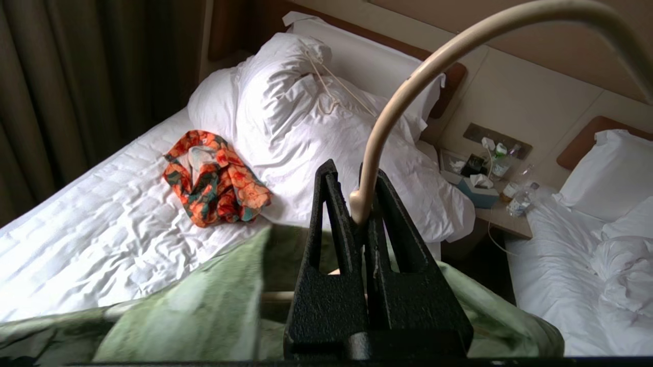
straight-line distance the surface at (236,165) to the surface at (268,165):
10 cm
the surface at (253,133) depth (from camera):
107 cm
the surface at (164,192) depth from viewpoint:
104 cm
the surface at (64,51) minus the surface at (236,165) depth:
40 cm
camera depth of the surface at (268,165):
105 cm
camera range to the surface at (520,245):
156 cm
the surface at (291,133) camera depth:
103 cm
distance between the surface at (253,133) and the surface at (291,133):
14 cm
